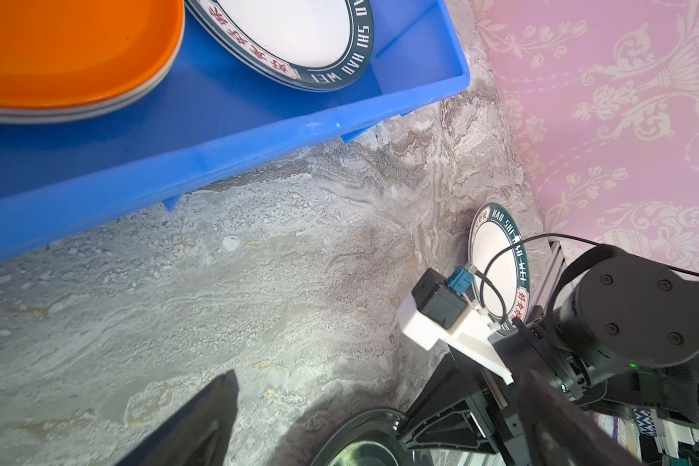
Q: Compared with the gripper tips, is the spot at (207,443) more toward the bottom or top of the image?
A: bottom
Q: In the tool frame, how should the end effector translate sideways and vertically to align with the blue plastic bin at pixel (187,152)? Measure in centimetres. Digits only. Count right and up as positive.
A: (-6.8, 6.2)
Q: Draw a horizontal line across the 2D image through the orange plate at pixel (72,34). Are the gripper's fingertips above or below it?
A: below
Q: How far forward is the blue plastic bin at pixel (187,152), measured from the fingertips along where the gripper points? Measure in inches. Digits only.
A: 1.7
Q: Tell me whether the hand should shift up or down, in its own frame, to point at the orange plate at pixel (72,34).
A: up
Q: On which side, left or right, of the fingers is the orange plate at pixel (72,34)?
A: left
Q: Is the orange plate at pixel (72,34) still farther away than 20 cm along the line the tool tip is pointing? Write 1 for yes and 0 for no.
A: 0
